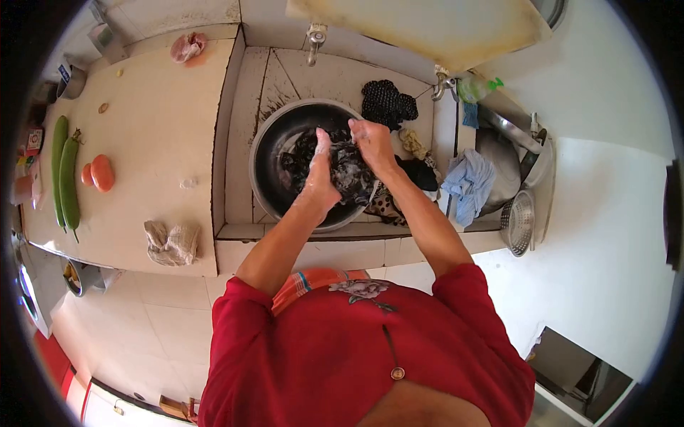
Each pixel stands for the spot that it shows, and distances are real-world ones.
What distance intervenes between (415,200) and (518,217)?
0.895 metres

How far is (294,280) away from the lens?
1.489 ft

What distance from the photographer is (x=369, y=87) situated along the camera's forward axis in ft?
1.937

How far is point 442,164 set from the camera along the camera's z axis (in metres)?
0.687

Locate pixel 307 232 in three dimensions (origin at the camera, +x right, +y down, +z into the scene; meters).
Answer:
(-0.055, 0.031, 0.349)

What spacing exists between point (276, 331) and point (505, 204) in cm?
94.7

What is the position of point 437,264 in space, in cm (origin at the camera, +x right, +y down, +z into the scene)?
(15.8, 8.6, 33.4)

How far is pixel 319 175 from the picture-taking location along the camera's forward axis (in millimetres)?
350

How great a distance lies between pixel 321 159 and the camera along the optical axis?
351 millimetres

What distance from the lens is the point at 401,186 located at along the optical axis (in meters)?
0.364

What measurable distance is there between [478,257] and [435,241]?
5.549 ft

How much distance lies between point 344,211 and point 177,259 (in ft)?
1.495

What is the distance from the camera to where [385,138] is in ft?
1.197

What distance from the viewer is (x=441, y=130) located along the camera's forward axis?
66.9 centimetres

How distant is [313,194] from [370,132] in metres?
0.150

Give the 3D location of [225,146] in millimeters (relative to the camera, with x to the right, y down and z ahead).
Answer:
(-326, -188, 531)

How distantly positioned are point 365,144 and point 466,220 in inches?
18.07

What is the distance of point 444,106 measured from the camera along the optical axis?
0.635 meters
